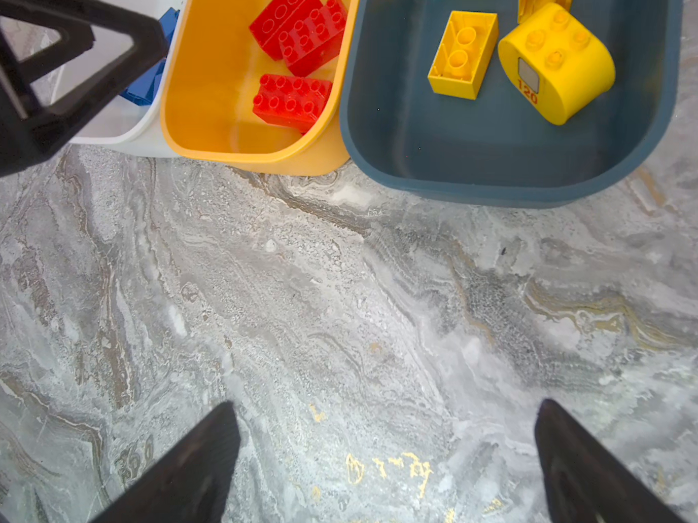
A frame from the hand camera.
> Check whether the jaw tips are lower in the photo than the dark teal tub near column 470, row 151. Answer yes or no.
Yes.
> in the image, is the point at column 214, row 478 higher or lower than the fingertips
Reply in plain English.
In the image, the point at column 214, row 478 appears lower than the fingertips.
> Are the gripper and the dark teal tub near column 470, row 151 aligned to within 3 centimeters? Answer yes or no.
no
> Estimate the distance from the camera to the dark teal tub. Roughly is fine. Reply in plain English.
The depth is 24 centimeters.
